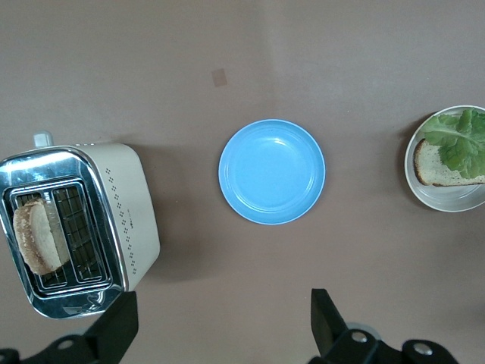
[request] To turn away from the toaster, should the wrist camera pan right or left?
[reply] right
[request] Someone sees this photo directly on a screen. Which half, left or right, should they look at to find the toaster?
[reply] left
